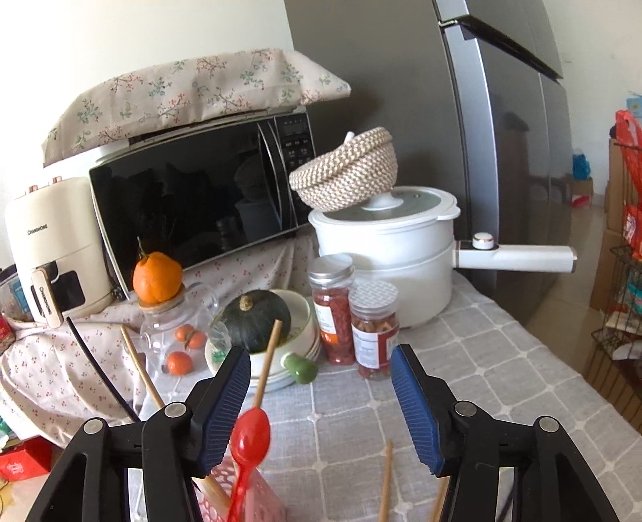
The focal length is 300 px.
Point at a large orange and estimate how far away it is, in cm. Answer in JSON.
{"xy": [157, 278], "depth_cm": 36.8}
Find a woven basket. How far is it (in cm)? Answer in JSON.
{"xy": [345, 175], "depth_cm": 39.5}
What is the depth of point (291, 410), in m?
0.339
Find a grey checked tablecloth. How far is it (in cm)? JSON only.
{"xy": [502, 361], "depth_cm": 33.0}
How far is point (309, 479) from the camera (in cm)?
24.7
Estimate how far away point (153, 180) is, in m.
0.442
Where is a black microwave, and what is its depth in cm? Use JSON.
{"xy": [197, 205], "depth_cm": 50.6}
